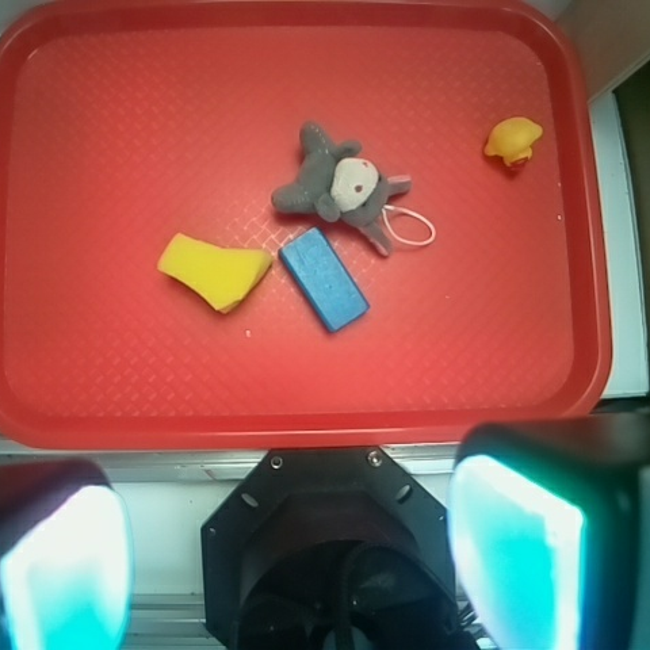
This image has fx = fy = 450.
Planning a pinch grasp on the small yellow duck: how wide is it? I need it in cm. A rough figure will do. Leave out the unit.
3
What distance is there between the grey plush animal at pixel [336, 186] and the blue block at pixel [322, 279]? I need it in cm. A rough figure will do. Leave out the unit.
5
